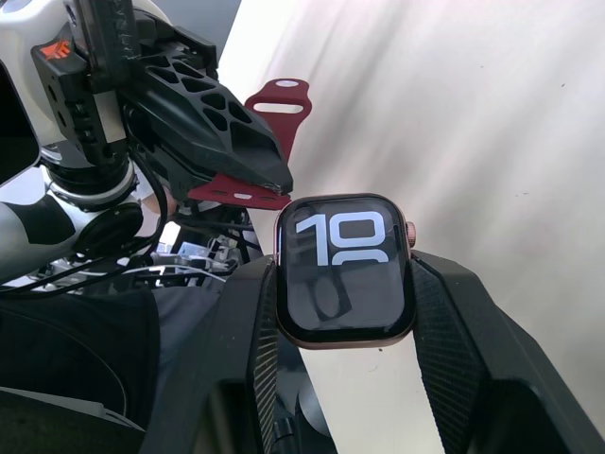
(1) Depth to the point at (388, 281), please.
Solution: It's roughly 0.092 m from the lens.
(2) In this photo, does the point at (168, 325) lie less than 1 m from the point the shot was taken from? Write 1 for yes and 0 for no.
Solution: 1
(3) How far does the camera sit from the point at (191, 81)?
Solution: The camera is 0.123 m from the point at (191, 81).
